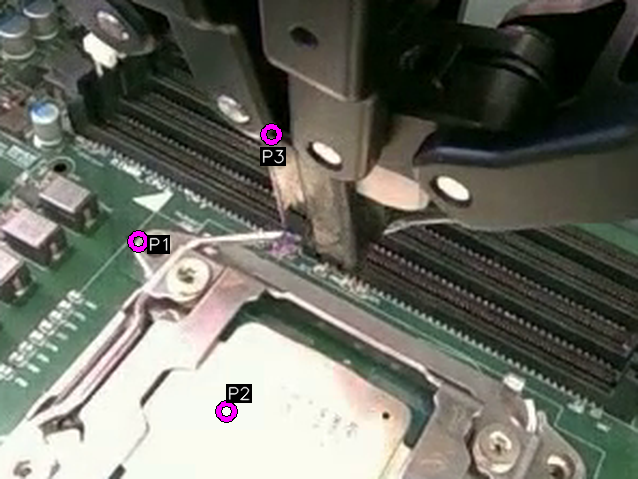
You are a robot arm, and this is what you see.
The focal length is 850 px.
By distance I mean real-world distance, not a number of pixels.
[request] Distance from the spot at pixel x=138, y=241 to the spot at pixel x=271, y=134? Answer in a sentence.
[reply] From the spot at pixel x=271, y=134 to the spot at pixel x=138, y=241 it is 2.7 inches.
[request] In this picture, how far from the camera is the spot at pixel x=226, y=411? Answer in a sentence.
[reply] The camera's distance to the spot at pixel x=226, y=411 comes out to 6.3 inches.
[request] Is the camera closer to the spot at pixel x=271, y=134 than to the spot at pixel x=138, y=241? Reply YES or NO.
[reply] YES
